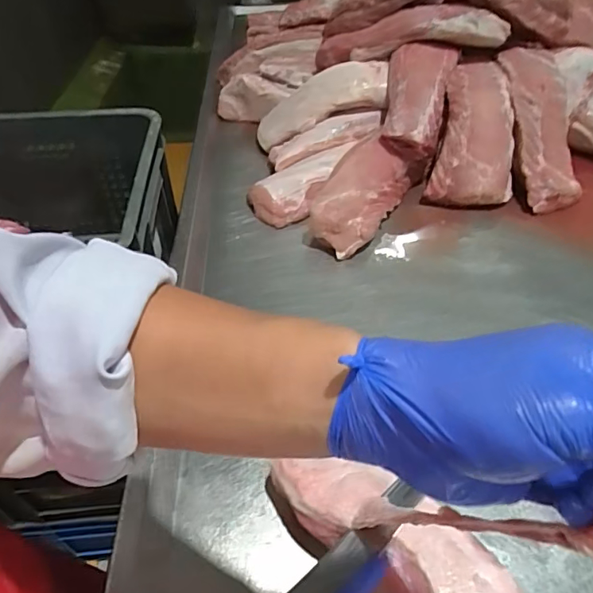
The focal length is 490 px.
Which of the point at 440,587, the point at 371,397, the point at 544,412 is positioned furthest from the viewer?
the point at 440,587

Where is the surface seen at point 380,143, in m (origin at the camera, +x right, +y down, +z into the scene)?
(0.155, -0.283, 0.910)

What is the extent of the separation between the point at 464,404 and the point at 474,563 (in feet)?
1.006

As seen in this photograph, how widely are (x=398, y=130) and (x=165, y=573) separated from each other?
765 millimetres

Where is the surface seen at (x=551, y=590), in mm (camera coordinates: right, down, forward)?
(239, 275, 467)

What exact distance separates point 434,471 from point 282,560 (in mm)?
345

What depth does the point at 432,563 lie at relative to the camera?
1.351ft

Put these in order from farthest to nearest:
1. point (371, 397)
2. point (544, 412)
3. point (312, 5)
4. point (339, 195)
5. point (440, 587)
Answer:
1. point (312, 5)
2. point (339, 195)
3. point (440, 587)
4. point (371, 397)
5. point (544, 412)

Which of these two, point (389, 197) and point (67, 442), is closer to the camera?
point (67, 442)

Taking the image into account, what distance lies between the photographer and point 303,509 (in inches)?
18.30

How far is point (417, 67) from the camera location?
0.946m

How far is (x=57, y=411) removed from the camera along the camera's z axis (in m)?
0.223

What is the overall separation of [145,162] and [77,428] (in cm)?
52.8

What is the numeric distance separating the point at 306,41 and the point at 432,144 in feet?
1.446

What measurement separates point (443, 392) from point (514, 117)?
898 millimetres

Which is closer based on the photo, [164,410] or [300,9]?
[164,410]

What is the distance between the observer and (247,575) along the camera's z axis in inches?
18.66

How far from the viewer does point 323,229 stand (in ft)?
2.603

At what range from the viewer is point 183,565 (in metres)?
0.475

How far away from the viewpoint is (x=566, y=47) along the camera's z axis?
103.8 cm

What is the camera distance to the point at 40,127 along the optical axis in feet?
2.542

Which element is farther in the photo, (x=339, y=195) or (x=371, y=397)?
(x=339, y=195)

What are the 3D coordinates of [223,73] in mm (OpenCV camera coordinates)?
(-179, -550, 1210)
